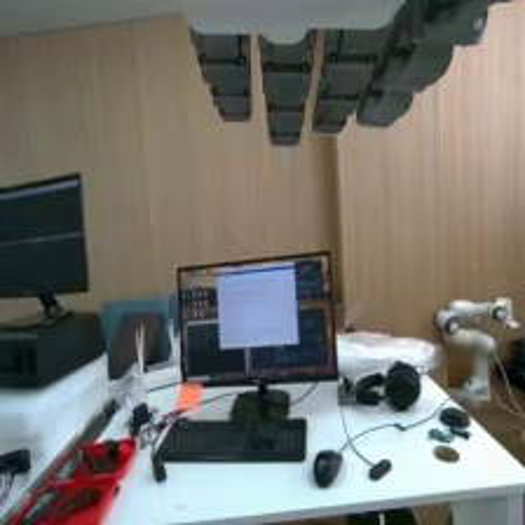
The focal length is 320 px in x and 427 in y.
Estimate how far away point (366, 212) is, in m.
2.56
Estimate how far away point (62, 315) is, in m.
1.25
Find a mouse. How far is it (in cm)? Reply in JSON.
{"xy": [326, 465], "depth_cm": 79.0}
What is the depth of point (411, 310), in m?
2.62
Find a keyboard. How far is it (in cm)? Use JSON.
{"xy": [186, 439], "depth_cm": 98.3}
